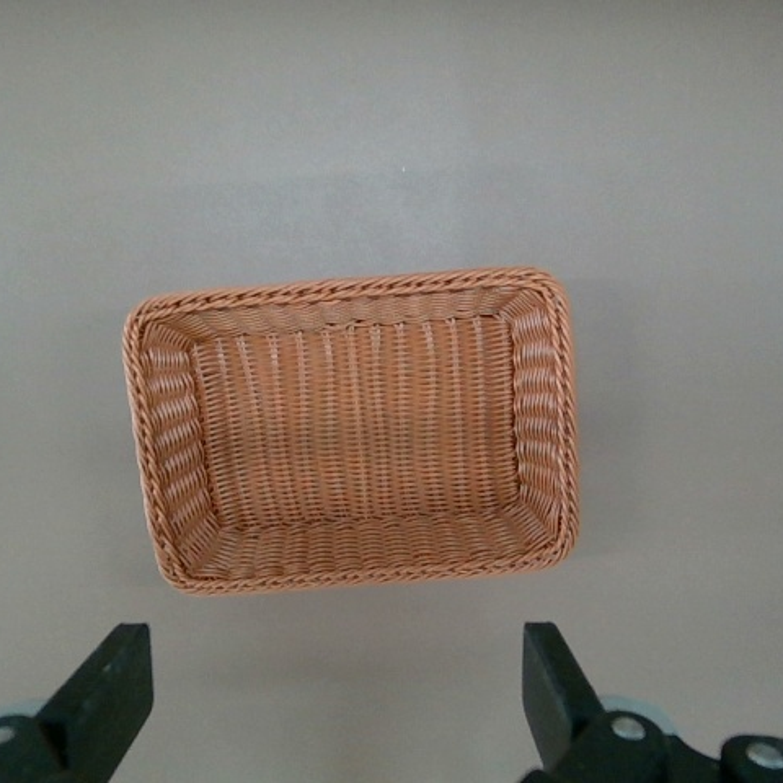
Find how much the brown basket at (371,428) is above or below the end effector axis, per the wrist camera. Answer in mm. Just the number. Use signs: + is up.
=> 3
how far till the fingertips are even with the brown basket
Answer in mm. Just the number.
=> 387
